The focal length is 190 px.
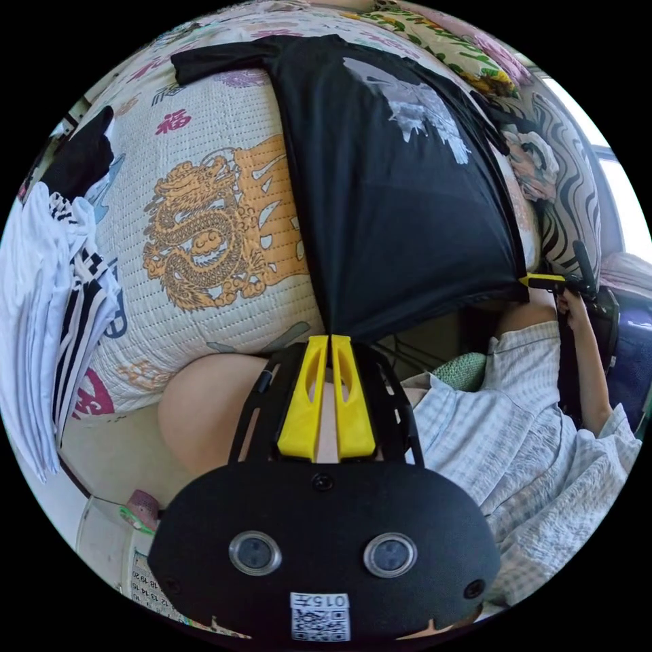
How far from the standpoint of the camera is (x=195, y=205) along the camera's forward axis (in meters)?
0.162

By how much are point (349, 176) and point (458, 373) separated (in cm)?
41.9

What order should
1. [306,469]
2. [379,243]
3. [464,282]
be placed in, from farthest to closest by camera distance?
[464,282] > [379,243] > [306,469]

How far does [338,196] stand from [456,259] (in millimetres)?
242

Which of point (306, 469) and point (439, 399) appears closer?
point (306, 469)

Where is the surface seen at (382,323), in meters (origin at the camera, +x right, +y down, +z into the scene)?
(0.084, -0.015, 0.295)

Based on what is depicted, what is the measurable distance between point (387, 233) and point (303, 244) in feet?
0.395

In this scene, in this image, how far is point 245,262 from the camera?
198 mm

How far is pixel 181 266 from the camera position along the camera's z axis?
0.560ft

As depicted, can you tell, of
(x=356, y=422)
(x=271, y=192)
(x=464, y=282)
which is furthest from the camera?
(x=464, y=282)

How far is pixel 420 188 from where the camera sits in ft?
0.789

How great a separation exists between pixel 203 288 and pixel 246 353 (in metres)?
0.109

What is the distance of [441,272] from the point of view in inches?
11.37

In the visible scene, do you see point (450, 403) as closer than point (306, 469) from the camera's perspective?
No

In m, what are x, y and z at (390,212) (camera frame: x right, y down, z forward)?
(0.089, -0.173, 0.235)

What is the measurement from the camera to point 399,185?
0.229 m

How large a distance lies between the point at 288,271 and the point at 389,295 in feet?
0.495

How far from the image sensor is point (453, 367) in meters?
0.351

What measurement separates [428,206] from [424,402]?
0.317 m

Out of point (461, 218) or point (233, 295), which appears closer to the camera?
point (233, 295)

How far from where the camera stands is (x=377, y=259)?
247 millimetres

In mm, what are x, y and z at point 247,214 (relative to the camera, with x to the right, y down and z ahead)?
(-96, -139, 187)

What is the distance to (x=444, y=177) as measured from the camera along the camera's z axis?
0.808ft
